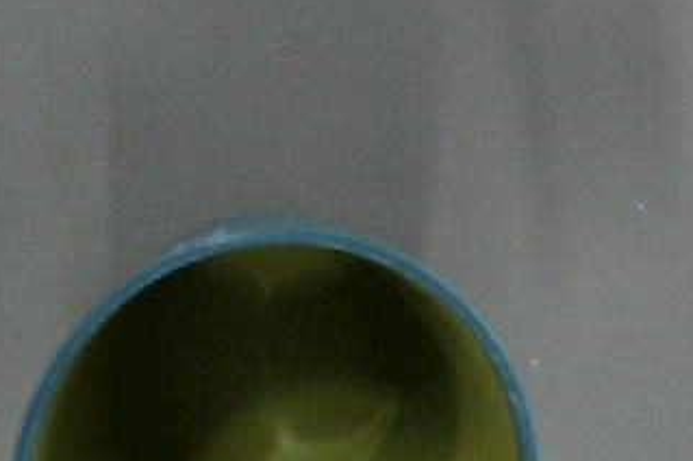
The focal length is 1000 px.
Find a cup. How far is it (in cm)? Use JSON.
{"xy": [279, 455], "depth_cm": 25.0}
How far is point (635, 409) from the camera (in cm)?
25.7
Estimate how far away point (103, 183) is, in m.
0.250
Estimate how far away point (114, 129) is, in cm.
25.0
